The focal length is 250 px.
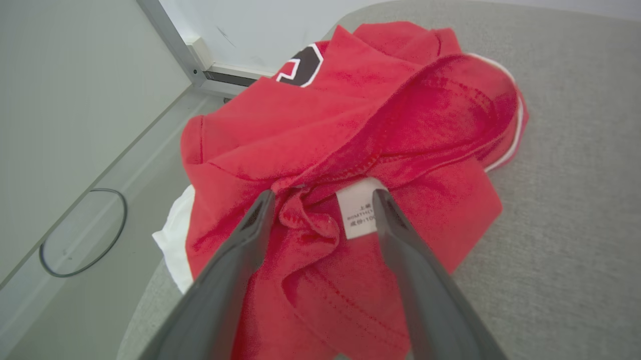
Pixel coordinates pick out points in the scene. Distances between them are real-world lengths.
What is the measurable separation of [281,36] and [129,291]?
694 millimetres

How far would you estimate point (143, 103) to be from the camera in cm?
62.0

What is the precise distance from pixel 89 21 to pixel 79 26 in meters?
0.024

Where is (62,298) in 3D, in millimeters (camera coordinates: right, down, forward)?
(-620, 258, 536)

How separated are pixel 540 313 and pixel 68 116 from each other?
2.570 ft

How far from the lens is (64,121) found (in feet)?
1.587

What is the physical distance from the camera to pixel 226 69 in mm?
723

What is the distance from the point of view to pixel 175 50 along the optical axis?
656 mm

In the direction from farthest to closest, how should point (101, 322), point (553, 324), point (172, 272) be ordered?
point (101, 322) → point (172, 272) → point (553, 324)

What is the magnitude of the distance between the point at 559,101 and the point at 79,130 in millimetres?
801

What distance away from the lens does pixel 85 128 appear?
0.522 metres

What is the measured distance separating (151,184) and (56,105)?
0.970 feet

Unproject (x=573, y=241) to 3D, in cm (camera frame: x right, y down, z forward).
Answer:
(13.4, 2.7, 12.3)

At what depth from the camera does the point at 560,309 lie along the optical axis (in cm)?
11.0

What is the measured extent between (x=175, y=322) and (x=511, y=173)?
185 mm

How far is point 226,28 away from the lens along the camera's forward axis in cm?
60.9

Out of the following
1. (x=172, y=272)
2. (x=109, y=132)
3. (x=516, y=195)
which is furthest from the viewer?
(x=109, y=132)

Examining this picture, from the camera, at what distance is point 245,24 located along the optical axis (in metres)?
0.582

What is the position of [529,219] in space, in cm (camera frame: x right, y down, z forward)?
(11.7, 1.6, 13.3)

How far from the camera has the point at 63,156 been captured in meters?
0.502

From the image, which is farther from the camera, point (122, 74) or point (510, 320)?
point (122, 74)

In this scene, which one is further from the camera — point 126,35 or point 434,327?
point 126,35

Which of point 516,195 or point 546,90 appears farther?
point 546,90
